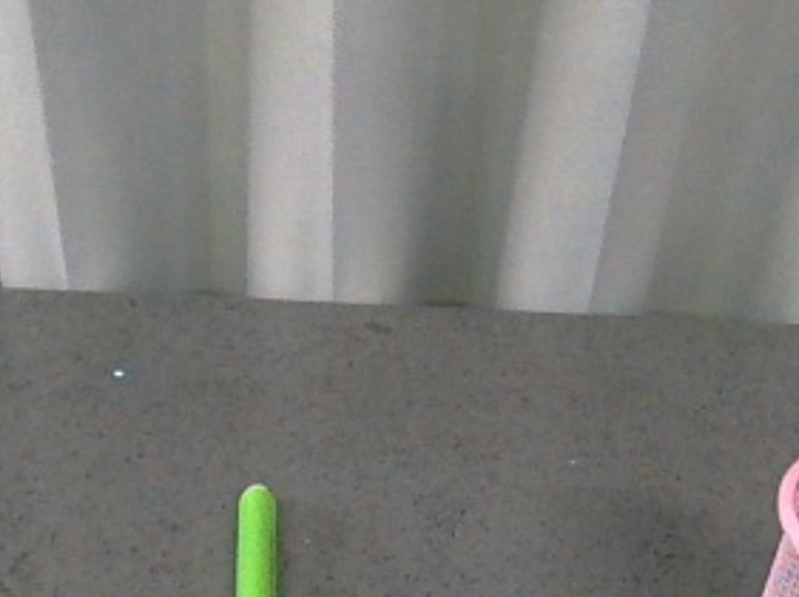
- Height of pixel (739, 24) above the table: 16.6 centimeters
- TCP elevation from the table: 25.5 centimeters
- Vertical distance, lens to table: 32.6 centimeters
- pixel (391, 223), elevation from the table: 4.9 centimeters
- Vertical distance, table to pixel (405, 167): 8.2 centimeters
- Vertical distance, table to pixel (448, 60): 13.9 centimeters
